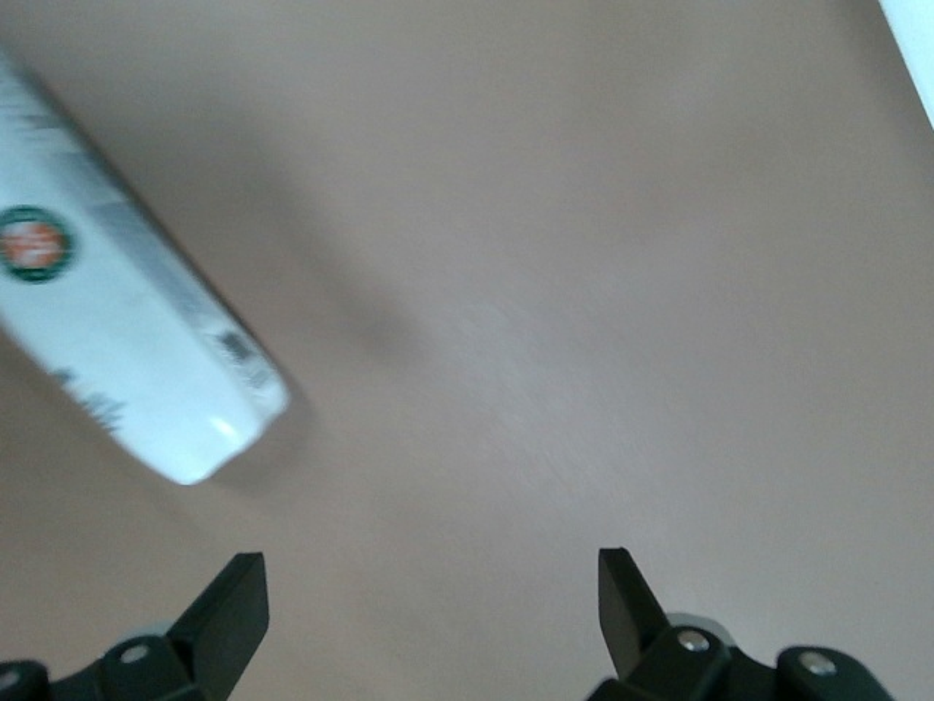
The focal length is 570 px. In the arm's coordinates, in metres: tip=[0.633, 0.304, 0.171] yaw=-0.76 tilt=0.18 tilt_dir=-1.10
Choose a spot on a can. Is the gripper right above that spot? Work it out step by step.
Can: pixel (104, 322)
Where the gripper would land: (399, 405)
Gap right in the image ≈ -0.120 m
Gap up in the image ≈ 0.062 m
Image right, in the arm's axes = (cos(yaw), sin(yaw)) = (cos(-0.76), sin(-0.76)) = (0.725, -0.689)
Image up, in the arm's axes = (-sin(yaw), cos(yaw)) = (0.689, 0.725)
Move = gap right · image right + gap up · image up = -0.120 · (0.725, -0.689) + 0.062 · (0.689, 0.725) = (-0.044, 0.128) m
Target = tip + move = (0.633, 0.304) + (-0.044, 0.128) = (0.589, 0.432) m
Distance to move = √((-0.044)² + 0.128²) = 0.135 m
Lined up (within 0.02 m)? 0.135 ≥ 0.02, so no
